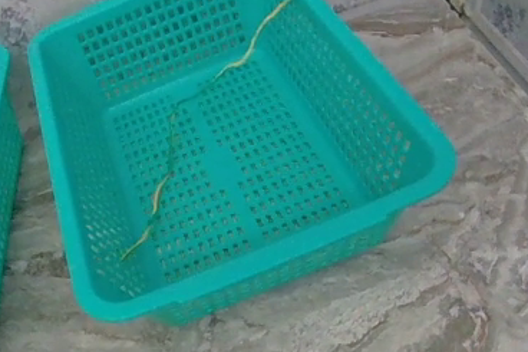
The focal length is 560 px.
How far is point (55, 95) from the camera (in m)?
0.509
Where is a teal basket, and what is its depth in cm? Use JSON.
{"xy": [304, 150], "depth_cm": 51.7}
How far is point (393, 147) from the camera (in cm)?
40.8
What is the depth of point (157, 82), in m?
0.620
